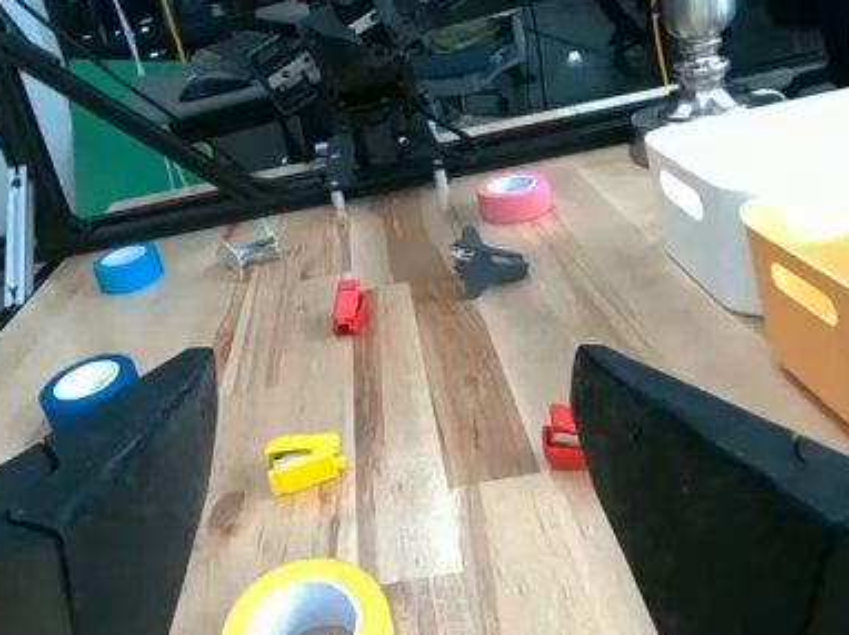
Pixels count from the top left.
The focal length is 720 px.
From the camera's view, which side of the yellow tape roll located at (x=316, y=593) should I push, right or left, to slide it toward the blue tape roll located at (x=94, y=380)?

right

If the blue tape roll located at (x=94, y=380) and the yellow tape roll located at (x=316, y=593) swapped places, would the blue tape roll located at (x=94, y=380) end up farther left in the picture?

no

Would the yellow tape roll located at (x=316, y=593) take up more of the picture if it were relocated to the blue tape roll located at (x=94, y=380)'s position?

no

Under the convention that brightness falls off with distance from the lens in a depth image, which object shows up more dimly, the yellow tape roll located at (x=316, y=593) or the blue tape roll located at (x=94, y=380)?

the blue tape roll

